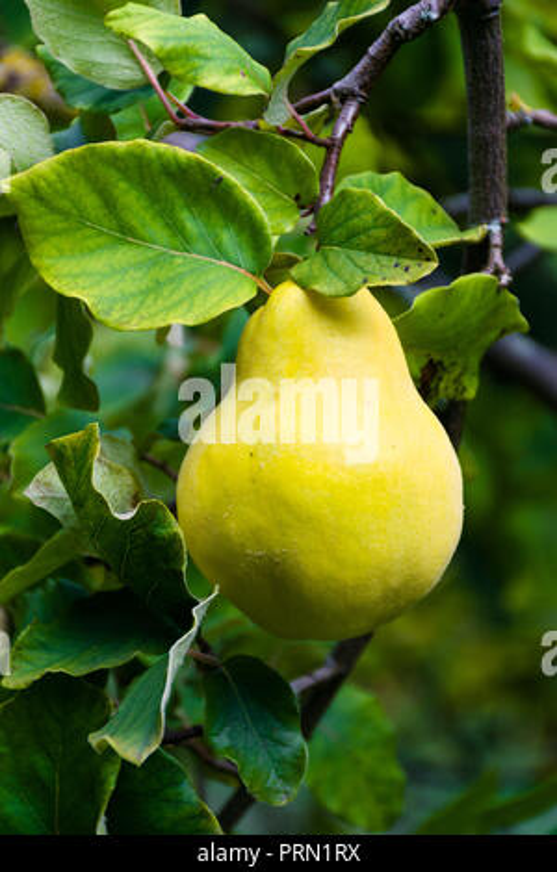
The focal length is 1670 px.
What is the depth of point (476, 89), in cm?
57.6
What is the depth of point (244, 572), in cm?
48.7
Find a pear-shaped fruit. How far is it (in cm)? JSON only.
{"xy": [320, 483], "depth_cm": 47.3}
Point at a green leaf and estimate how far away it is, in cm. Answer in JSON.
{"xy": [143, 232], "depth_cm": 49.1}
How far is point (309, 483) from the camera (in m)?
0.473
